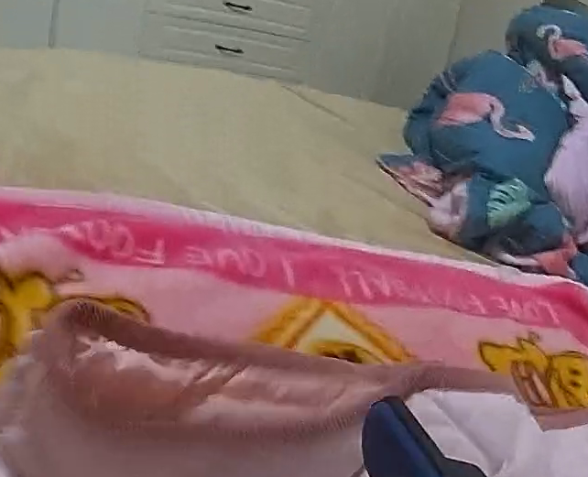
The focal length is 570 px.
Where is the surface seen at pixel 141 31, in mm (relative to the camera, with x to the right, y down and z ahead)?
(-634, -922, 2314)

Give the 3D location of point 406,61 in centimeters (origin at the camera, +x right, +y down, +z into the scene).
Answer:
(62.1, -90.2, 282.7)

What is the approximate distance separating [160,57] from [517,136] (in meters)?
1.83

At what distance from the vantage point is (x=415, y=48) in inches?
110.34

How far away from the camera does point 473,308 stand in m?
0.72

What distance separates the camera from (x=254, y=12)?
8.030 ft

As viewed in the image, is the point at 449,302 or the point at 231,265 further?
the point at 449,302

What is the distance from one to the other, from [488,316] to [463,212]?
0.772ft

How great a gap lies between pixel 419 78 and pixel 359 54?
0.39m

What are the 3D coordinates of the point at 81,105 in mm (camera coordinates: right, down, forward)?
(-398, -260, 1011)

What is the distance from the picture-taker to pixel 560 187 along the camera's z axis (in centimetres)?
97.1

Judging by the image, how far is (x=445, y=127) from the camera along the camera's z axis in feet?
3.72

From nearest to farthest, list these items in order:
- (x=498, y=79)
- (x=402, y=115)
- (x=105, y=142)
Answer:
(x=105, y=142) < (x=498, y=79) < (x=402, y=115)

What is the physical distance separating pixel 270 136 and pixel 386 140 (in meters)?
0.38

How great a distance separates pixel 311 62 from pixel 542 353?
2.23 metres

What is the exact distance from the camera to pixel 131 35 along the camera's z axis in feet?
7.57

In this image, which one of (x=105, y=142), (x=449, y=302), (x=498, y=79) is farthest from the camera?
(x=498, y=79)

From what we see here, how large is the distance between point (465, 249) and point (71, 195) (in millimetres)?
625

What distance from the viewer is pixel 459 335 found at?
0.64 m

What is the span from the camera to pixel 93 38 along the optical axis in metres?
2.26

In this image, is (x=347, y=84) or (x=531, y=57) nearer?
(x=531, y=57)

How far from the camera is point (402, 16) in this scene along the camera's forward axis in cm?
269.4

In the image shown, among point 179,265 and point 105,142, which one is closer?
point 179,265
